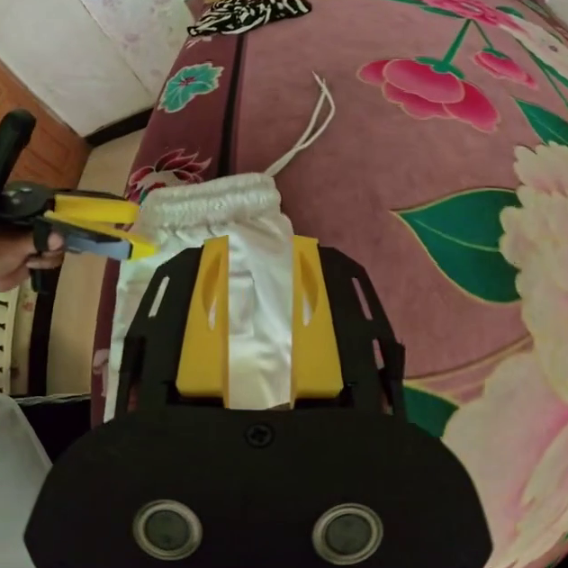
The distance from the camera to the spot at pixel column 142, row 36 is 944 mm.
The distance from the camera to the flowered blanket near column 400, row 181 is 330 mm.
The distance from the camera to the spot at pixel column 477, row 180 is 300 mm.
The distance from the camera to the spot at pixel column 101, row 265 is 1611 mm.
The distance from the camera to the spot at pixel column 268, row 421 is 54 mm.
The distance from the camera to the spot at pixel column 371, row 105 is 371 mm.
